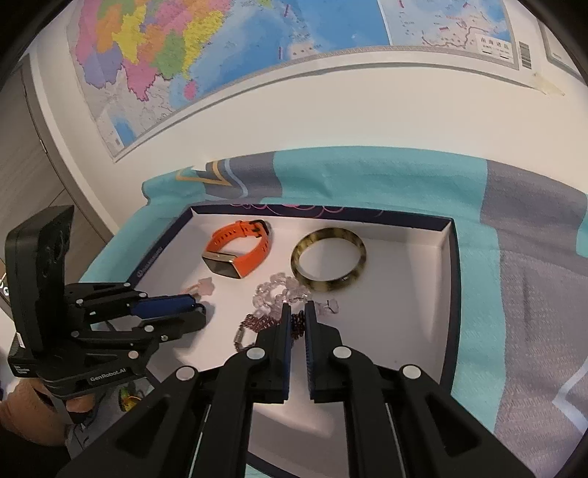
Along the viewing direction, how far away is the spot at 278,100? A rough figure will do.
9 in
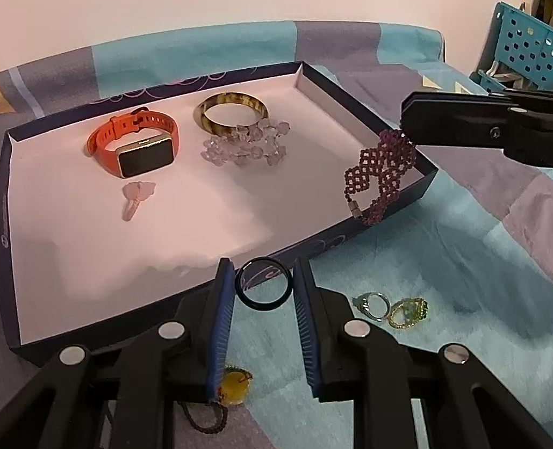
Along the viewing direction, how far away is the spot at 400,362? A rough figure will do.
3 in
